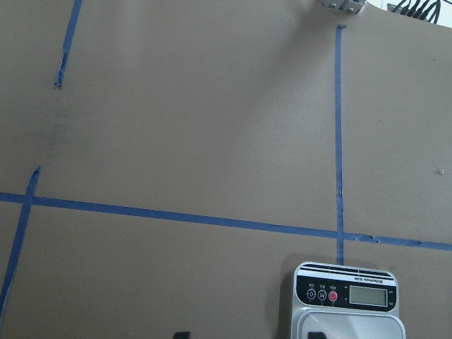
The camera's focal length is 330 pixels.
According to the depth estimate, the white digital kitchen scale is 41.2 centimetres from the camera.
